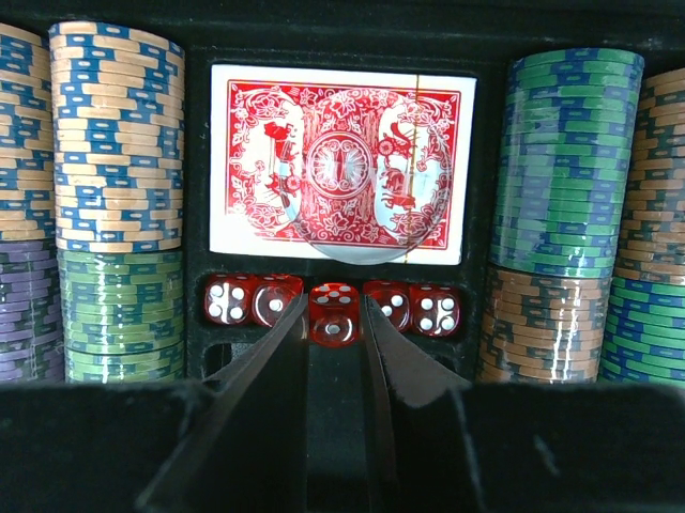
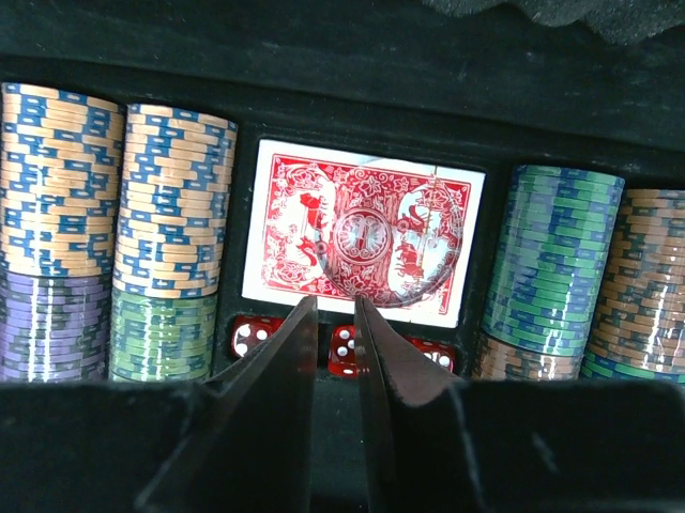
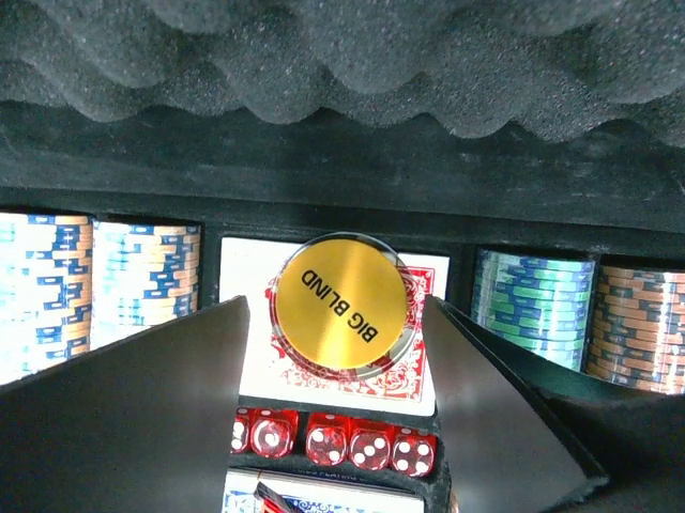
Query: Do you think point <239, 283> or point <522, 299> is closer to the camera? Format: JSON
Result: {"answer": "point <522, 299>"}
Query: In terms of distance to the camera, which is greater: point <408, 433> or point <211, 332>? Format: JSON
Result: {"answer": "point <408, 433>"}
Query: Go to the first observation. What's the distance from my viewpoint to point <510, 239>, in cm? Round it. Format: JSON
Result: {"answer_cm": 14}
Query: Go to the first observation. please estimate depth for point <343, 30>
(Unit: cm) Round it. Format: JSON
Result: {"answer_cm": 13}
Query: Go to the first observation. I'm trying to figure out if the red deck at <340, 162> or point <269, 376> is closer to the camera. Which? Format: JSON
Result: {"answer": "point <269, 376>"}
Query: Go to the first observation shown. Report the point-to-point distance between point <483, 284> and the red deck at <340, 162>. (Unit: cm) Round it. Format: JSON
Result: {"answer_cm": 7}
